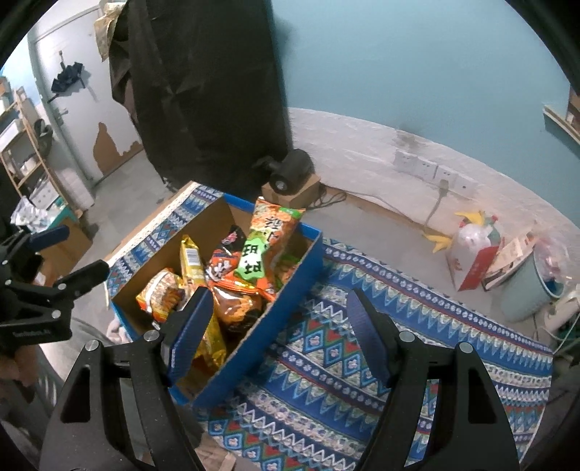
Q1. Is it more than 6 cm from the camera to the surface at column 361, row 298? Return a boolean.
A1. true

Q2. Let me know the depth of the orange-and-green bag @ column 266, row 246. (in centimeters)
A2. It's 29.4 cm away.

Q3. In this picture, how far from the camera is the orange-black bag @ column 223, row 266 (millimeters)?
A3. It's 312 mm away.

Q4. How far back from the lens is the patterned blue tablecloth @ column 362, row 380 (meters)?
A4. Estimated at 0.273 m.

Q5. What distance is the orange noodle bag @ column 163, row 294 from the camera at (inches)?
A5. I'd estimate 11.9 in.

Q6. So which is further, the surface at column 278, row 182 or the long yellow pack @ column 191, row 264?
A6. the surface at column 278, row 182

